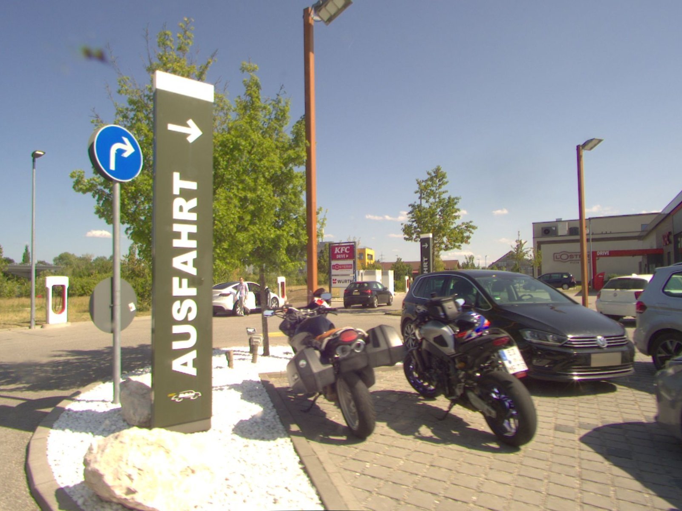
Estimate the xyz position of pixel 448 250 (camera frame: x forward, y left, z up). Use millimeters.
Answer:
(18235, -4590, 206)

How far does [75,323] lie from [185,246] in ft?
49.5

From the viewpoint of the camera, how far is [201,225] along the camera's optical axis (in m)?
3.68

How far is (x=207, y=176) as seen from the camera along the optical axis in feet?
12.2

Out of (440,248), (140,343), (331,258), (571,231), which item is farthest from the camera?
(571,231)

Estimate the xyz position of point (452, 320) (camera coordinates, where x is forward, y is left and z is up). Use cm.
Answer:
(425, -111, -63)

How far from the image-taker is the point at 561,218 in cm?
6683

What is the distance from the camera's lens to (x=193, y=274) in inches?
143

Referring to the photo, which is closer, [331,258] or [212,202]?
[212,202]

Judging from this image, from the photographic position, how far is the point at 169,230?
3.50 meters

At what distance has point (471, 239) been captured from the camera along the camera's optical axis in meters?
18.6

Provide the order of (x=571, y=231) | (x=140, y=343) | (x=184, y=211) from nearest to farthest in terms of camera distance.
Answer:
(x=184, y=211) < (x=140, y=343) < (x=571, y=231)

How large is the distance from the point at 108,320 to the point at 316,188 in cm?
1382

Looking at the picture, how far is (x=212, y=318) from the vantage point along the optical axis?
3663 mm

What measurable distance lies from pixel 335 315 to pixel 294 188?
154 inches

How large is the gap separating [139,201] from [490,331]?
15.0ft

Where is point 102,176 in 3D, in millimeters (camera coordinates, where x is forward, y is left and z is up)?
(5491, 3206, 1024)

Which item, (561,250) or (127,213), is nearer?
(127,213)

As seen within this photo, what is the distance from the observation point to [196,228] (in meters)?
3.67

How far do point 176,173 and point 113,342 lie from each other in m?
8.39

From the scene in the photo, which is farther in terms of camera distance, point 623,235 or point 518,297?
point 623,235

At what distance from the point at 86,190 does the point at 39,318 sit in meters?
14.3

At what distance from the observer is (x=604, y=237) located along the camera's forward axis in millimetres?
59763
